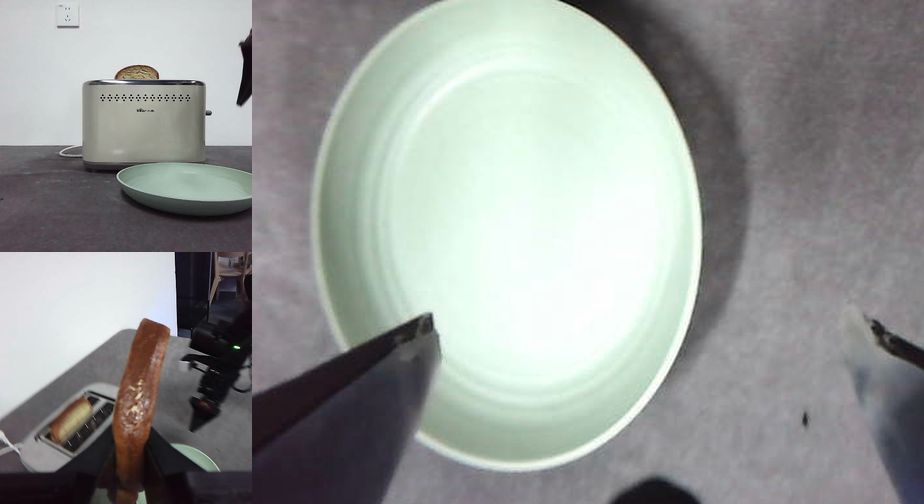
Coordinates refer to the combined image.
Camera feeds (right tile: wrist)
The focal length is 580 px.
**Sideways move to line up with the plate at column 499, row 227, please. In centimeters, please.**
Left: 6.6 centimetres

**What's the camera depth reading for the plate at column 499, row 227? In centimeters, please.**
26.7 centimetres

